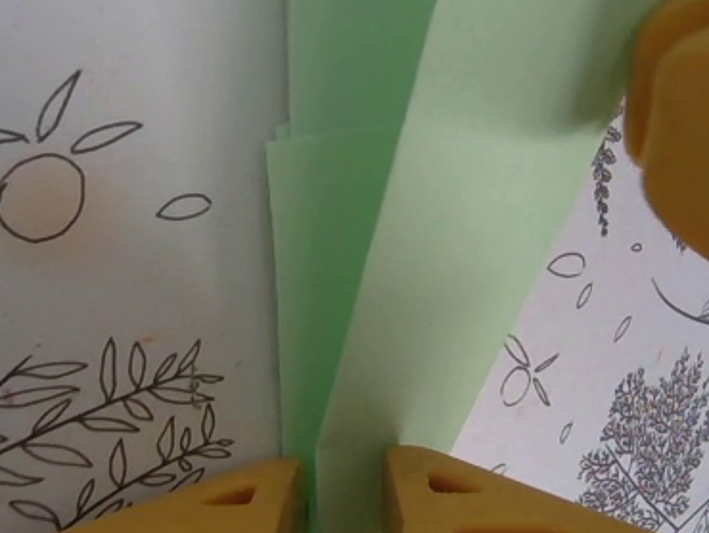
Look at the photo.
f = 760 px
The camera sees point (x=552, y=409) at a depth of 5 inches.
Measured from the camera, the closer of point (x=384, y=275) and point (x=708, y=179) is point (x=708, y=179).
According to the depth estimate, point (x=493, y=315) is 4 inches from the camera.
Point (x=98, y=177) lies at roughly 3 inches from the camera.
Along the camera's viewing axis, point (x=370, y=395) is 4 inches out.
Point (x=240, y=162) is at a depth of 3 inches.
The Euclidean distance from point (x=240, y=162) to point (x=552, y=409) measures 3 inches.
